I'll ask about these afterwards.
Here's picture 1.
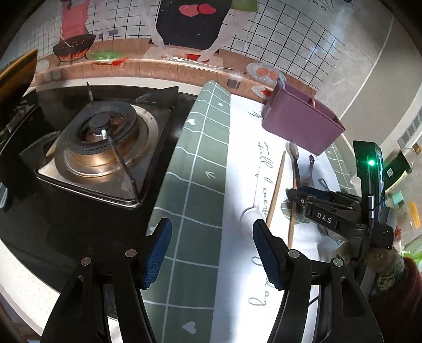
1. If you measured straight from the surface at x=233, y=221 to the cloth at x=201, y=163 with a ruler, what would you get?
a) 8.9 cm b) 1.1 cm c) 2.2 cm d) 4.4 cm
a) 8.9 cm
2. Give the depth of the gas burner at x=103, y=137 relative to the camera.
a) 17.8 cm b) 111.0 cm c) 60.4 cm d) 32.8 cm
a) 17.8 cm
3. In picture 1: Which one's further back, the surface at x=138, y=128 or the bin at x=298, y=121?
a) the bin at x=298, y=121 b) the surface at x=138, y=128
a) the bin at x=298, y=121
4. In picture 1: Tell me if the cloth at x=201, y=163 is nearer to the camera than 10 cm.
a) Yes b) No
b) No
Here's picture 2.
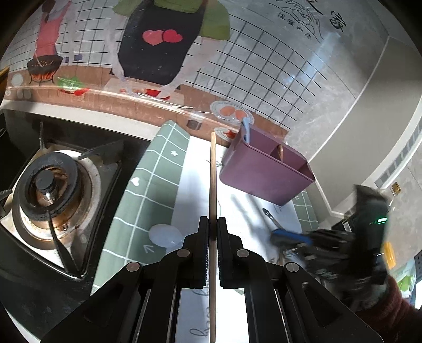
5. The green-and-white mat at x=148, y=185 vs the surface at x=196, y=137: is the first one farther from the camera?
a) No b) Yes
a) No
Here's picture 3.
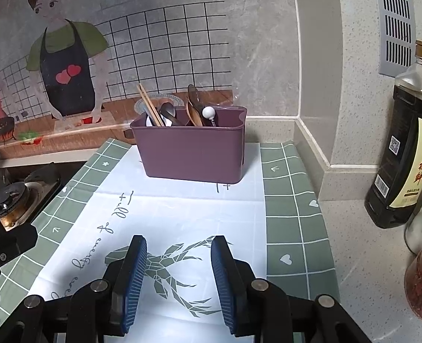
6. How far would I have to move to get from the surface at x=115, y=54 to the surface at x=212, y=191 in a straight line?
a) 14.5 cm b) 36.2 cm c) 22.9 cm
b) 36.2 cm
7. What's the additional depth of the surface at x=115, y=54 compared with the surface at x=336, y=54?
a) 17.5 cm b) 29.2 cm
a) 17.5 cm
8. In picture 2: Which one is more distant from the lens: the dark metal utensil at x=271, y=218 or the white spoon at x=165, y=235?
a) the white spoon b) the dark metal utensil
b) the dark metal utensil
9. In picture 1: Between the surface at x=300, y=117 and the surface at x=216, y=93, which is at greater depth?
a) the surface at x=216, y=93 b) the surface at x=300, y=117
a) the surface at x=216, y=93
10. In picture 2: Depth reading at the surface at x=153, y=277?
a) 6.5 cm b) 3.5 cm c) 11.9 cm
a) 6.5 cm
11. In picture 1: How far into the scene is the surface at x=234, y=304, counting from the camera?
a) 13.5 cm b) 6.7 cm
a) 13.5 cm
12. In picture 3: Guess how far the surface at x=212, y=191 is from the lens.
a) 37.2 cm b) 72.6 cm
a) 37.2 cm
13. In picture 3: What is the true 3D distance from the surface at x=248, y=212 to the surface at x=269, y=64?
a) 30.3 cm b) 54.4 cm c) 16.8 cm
a) 30.3 cm
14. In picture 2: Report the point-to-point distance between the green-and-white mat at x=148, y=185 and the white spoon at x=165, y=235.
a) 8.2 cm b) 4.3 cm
a) 8.2 cm
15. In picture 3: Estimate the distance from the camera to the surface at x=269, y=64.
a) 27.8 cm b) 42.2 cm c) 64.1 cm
b) 42.2 cm
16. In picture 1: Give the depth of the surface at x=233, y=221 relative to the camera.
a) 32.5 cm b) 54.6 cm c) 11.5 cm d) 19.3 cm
d) 19.3 cm
